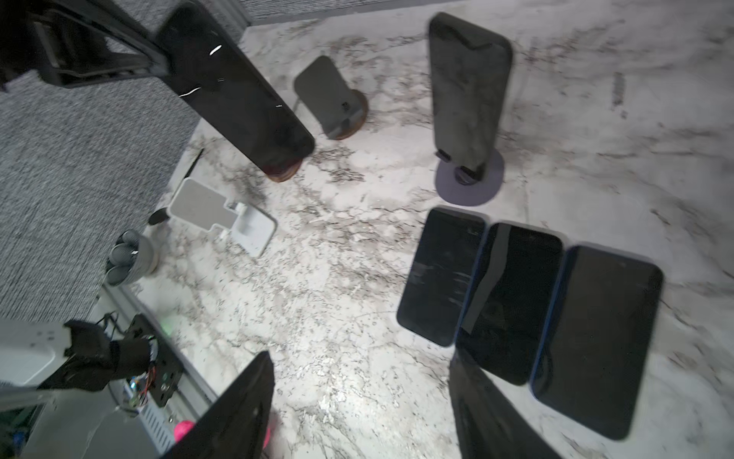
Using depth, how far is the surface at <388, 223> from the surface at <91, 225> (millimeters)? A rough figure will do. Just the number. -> 731
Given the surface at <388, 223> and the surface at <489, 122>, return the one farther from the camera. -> surface at <388, 223>
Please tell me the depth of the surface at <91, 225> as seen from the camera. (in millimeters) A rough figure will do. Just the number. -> 619
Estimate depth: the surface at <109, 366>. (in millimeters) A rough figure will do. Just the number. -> 414
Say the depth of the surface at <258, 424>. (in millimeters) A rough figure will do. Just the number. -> 82
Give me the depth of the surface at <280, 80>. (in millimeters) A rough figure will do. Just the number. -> 577
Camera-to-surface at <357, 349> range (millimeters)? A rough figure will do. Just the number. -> 332
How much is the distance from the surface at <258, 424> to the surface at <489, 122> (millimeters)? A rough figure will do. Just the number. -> 226
